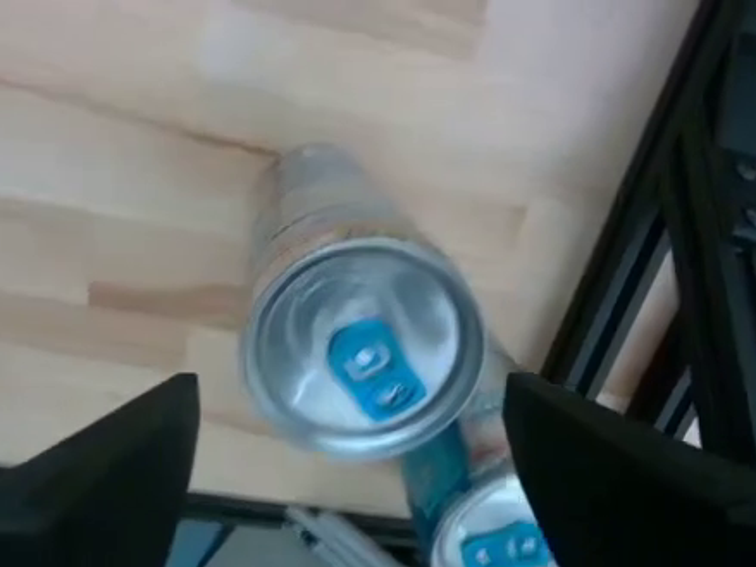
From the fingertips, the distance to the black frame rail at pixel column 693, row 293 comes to 14.8 cm.
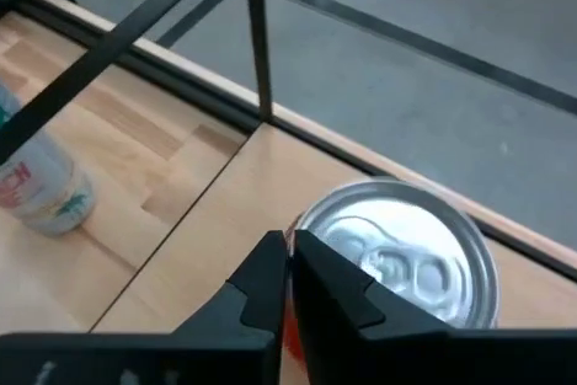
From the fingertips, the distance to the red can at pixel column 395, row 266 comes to 3.1 cm.
